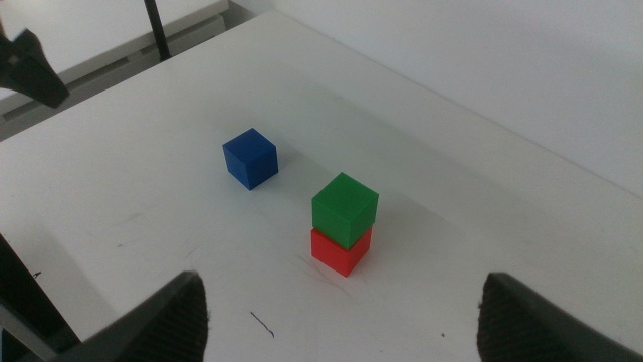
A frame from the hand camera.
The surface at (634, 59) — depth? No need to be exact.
Approximately 51 cm.
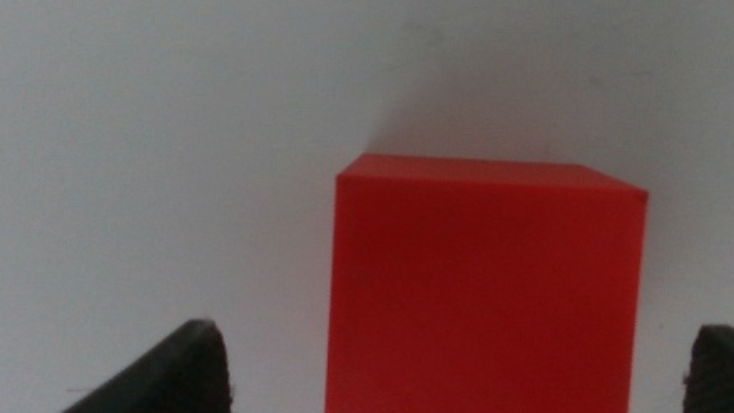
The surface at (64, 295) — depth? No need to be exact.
Approximately 18 cm.
